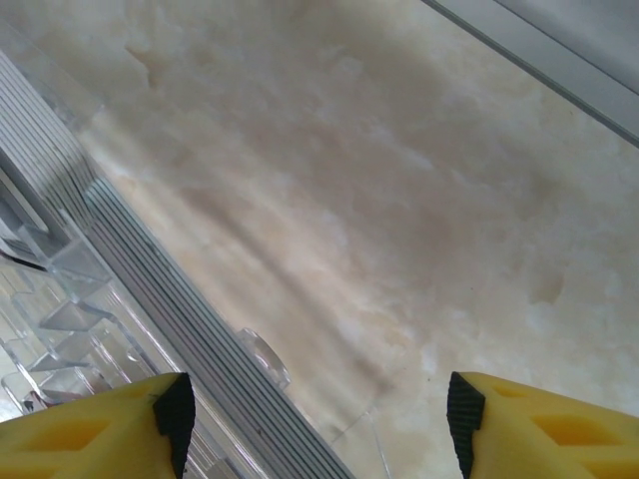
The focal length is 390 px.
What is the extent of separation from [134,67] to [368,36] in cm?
12.2

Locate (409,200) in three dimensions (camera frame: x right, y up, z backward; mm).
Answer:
(43, 21, -188)

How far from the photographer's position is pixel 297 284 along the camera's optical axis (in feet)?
0.604

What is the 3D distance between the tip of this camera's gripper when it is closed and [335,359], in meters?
0.088

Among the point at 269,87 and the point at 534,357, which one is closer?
the point at 534,357

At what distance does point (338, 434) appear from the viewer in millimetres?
175

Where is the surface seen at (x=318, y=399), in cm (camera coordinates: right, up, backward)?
(-0.1, -7.1, -17.7)

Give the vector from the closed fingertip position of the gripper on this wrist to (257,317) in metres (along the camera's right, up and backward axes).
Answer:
(-0.030, 0.001, -0.089)

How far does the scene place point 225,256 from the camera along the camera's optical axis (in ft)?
0.613

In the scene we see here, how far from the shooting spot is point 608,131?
0.189 metres

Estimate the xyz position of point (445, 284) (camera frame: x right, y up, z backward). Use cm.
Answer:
(5.9, -1.9, -18.2)

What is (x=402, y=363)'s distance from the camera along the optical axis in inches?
7.01

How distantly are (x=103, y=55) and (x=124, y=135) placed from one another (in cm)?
4.6

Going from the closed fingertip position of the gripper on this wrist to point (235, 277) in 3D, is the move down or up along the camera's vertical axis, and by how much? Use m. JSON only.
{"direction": "up", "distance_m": 0.019}

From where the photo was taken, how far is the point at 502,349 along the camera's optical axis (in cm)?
17.8

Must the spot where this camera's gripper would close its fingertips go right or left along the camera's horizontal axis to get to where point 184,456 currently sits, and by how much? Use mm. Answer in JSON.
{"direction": "left", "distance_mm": 31}

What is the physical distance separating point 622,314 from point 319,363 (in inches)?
5.54

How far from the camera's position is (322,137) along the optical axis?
0.193 m

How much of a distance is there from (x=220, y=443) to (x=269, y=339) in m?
0.049

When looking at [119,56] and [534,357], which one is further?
[119,56]

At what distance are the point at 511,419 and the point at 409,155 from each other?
144 mm

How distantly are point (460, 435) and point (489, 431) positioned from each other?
0.051 feet

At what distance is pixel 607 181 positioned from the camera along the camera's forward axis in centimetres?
18.6

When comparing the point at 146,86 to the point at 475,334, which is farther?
the point at 146,86

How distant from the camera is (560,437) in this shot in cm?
7.0
